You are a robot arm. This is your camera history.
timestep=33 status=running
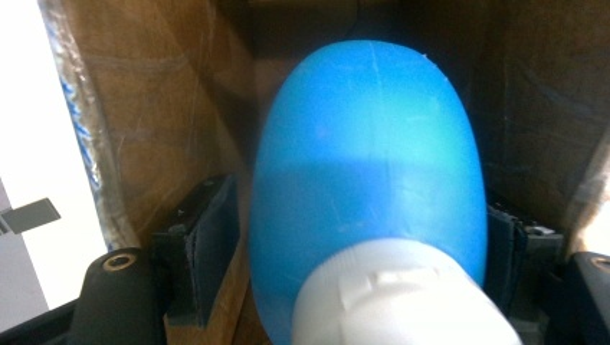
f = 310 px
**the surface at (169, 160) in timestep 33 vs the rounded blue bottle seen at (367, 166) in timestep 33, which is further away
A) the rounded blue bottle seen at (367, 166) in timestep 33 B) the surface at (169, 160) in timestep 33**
B

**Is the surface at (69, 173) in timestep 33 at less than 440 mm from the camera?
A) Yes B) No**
A

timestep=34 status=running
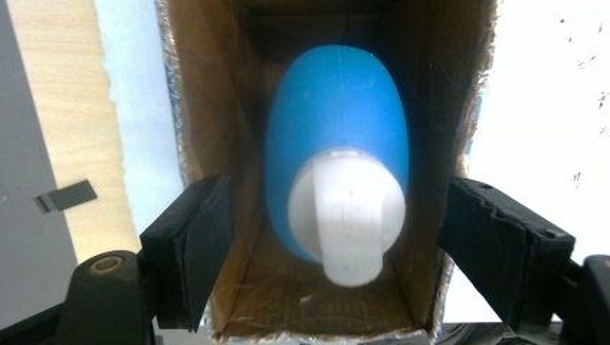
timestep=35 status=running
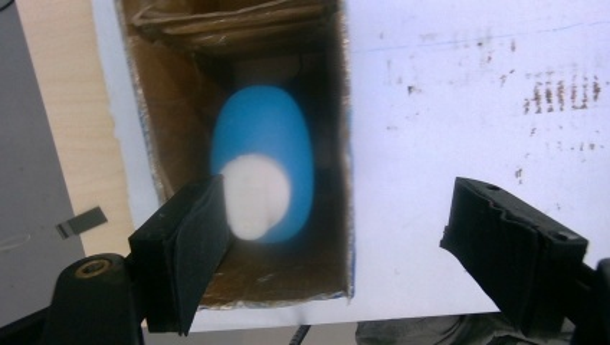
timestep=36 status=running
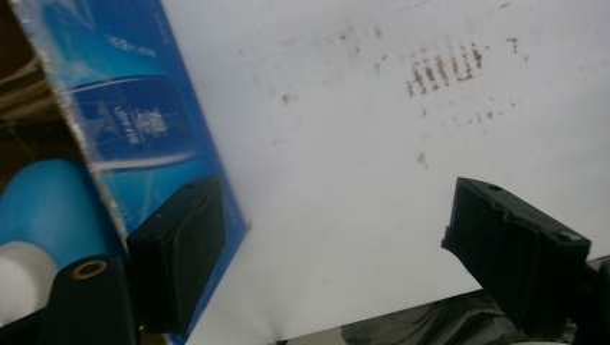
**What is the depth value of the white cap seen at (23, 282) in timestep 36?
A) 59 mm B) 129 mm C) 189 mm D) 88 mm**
B

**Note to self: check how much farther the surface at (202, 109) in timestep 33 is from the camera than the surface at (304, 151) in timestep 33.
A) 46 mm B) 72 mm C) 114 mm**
A

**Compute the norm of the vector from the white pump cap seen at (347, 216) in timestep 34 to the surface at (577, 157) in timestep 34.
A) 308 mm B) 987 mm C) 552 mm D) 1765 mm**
A

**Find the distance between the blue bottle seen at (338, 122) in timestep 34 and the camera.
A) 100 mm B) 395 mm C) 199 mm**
A

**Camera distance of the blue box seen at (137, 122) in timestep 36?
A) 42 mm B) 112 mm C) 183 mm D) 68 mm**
C

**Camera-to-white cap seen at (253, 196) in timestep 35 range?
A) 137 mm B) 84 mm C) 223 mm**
A

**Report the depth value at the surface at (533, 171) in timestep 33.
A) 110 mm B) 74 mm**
B

